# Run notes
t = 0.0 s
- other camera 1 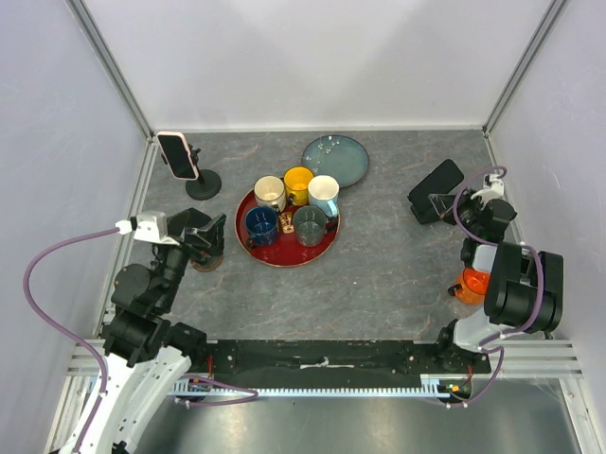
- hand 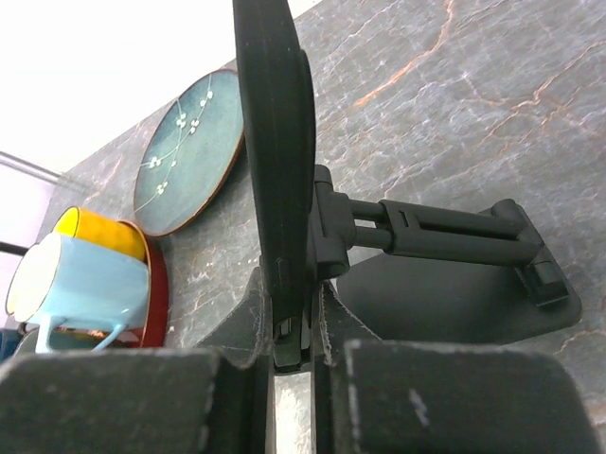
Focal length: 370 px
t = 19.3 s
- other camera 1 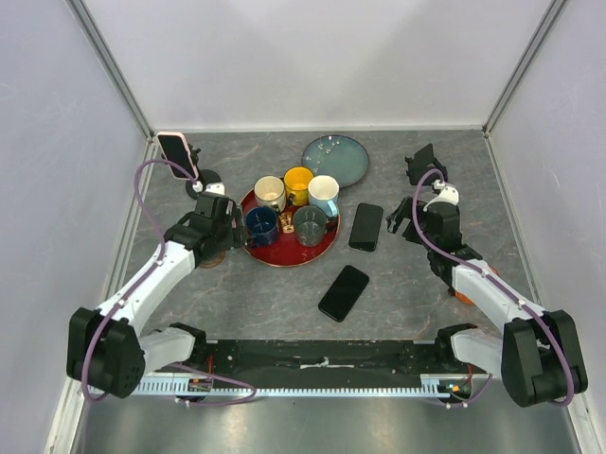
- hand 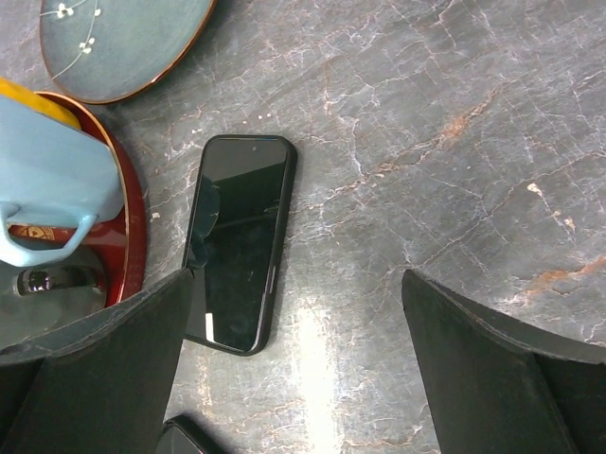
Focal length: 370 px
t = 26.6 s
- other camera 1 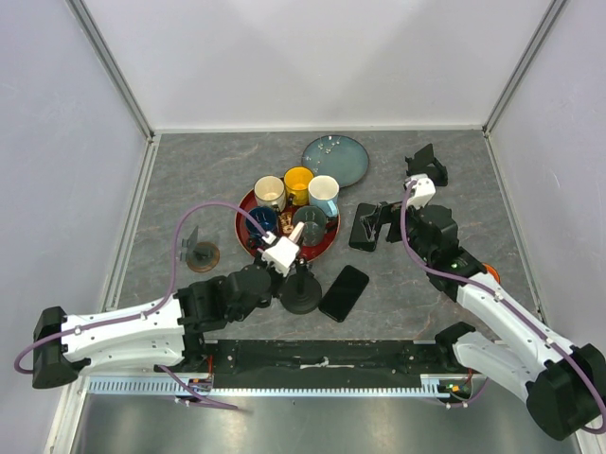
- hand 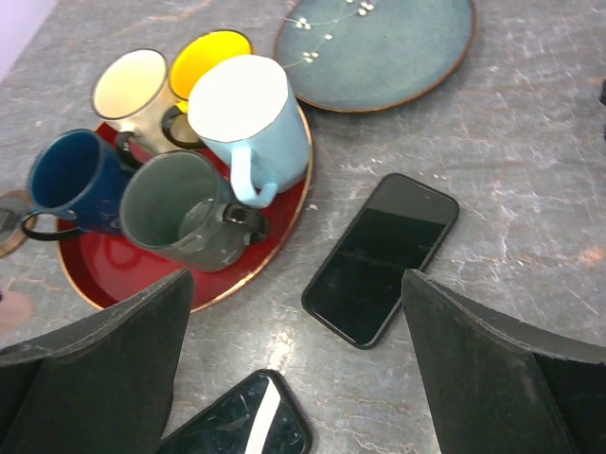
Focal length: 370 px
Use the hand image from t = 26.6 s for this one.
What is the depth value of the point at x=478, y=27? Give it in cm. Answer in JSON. {"estimate_cm": 38.7}
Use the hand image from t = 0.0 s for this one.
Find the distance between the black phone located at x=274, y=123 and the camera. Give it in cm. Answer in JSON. {"estimate_cm": 7.3}
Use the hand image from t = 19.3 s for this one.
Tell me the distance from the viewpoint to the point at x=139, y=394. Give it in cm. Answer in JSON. {"estimate_cm": 10.0}
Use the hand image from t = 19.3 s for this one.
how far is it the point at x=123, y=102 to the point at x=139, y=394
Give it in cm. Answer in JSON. {"estimate_cm": 30.4}
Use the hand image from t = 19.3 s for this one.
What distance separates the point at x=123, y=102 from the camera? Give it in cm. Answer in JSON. {"estimate_cm": 33.2}
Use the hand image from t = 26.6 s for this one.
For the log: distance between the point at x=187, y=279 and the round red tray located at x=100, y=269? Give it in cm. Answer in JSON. {"estimate_cm": 31.1}
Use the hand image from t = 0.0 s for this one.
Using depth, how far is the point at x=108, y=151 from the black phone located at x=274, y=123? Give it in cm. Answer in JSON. {"estimate_cm": 71.8}
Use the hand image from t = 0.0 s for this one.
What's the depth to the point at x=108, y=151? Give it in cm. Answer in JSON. {"estimate_cm": 68.6}
